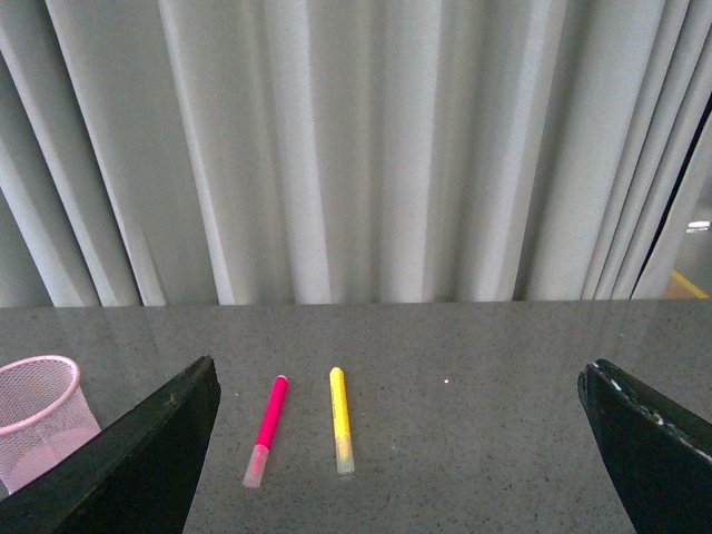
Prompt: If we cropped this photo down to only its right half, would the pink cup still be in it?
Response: no

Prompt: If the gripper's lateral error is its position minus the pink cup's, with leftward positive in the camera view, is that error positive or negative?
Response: negative

